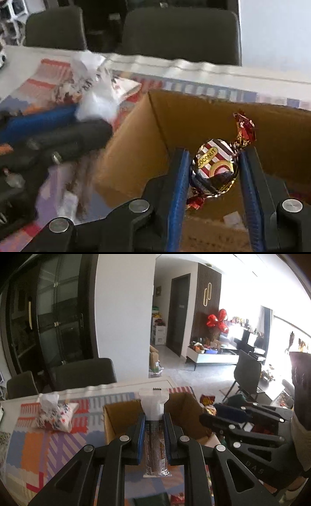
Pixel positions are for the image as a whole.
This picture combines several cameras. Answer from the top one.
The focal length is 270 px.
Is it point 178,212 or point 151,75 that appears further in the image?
point 151,75

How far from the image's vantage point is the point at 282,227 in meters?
0.07

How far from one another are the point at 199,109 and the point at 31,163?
24.5 cm

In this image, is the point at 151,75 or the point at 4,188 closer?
the point at 4,188

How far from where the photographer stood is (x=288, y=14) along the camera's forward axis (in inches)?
43.55

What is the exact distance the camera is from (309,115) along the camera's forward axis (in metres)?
0.25

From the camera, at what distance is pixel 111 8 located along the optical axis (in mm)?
2549

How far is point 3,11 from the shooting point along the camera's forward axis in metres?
1.85

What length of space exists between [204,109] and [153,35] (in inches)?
19.07

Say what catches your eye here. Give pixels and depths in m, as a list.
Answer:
- coconut candy [215, 166]: 0.113 m

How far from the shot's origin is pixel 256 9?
117.3 centimetres

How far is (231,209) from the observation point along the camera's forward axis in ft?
1.15

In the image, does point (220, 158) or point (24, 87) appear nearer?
point (220, 158)

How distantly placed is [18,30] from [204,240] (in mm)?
2296

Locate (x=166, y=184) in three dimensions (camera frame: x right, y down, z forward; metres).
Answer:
(0.003, 0.021, 0.095)

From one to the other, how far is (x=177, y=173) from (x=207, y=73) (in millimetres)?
542

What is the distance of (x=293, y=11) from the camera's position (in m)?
1.09

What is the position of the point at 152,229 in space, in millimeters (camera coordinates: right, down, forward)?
(-2, 32, 78)
